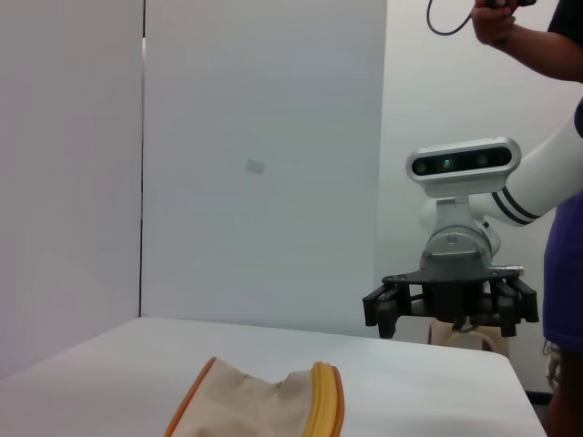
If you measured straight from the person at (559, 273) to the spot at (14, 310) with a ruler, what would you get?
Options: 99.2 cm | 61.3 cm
99.2 cm
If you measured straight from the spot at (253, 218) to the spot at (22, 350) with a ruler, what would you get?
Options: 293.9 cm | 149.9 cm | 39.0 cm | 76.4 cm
39.0 cm
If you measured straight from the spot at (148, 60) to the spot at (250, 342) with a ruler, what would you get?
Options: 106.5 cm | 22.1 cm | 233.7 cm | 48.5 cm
48.5 cm
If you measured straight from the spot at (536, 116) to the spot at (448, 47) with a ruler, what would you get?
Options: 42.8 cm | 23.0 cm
42.8 cm
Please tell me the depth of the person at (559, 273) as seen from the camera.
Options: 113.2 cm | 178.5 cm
113.2 cm
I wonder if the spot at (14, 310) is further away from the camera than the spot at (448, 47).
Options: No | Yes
No
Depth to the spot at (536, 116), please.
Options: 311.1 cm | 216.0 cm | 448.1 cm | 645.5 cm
216.0 cm
